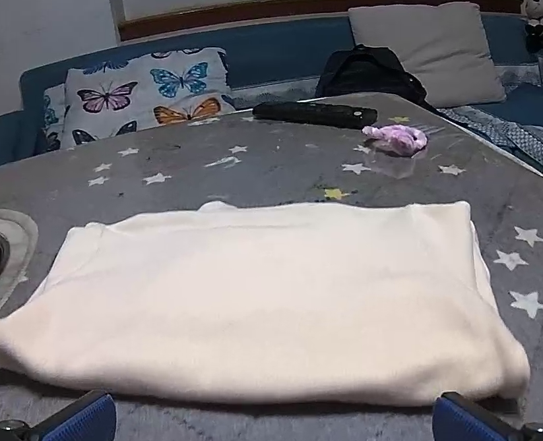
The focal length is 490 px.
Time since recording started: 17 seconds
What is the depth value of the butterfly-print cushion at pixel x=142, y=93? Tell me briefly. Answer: Depth: 1.59 meters.
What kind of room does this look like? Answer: It looks like a living room, with a sofa and pillows behind a covered table.
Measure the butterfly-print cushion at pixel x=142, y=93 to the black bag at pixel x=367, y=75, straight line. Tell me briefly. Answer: About 0.81 meters.
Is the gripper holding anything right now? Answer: Nothing that can be seen
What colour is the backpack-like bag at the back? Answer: Black
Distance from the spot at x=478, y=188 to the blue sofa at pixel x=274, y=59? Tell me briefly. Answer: ~1.62 meters
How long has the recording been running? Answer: The recording has been running for 17 seconds.
